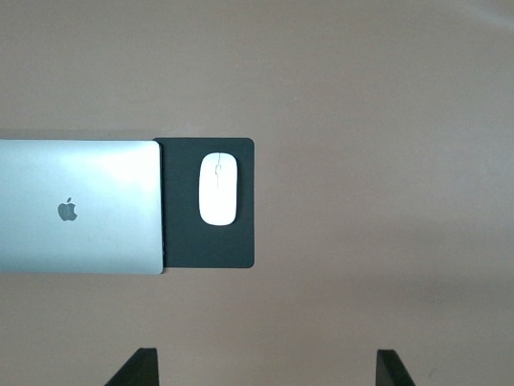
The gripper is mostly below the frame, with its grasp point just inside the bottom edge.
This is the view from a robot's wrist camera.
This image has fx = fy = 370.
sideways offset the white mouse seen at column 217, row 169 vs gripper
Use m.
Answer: 0.102 m to the left
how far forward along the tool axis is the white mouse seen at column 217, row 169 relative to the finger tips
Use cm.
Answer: 42.1 cm
